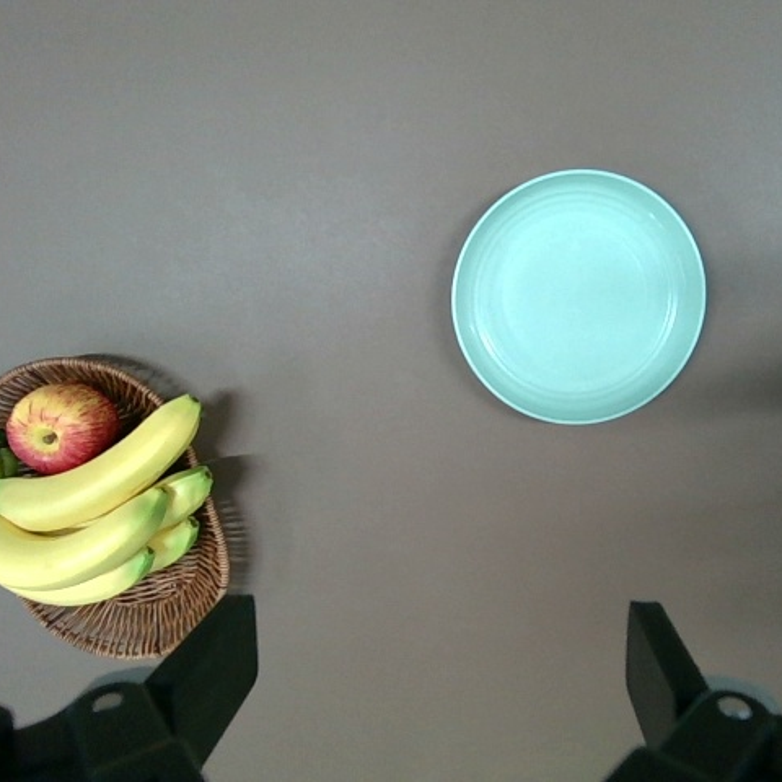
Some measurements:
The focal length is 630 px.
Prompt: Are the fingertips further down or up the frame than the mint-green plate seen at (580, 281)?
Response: In the frame, the fingertips appear further down.

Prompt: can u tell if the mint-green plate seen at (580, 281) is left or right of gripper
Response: right

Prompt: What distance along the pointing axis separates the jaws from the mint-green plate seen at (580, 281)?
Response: Roughly 0.359m ahead of the tips.

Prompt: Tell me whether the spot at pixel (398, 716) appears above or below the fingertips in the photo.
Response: In the photo, the spot at pixel (398, 716) is below the fingertips.

